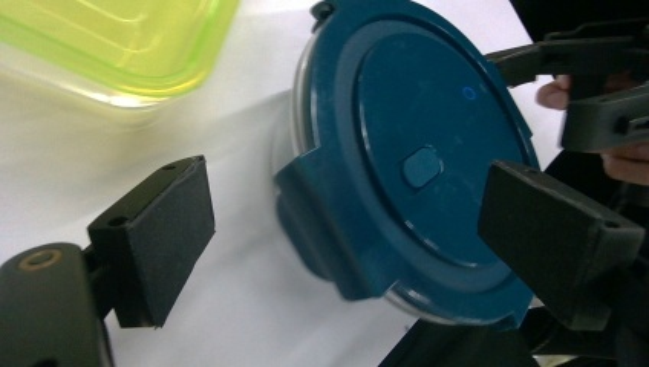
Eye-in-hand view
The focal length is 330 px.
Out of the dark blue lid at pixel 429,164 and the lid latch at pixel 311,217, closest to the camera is the lid latch.
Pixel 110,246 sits six centimetres from the camera.
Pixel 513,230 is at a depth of nine centimetres.
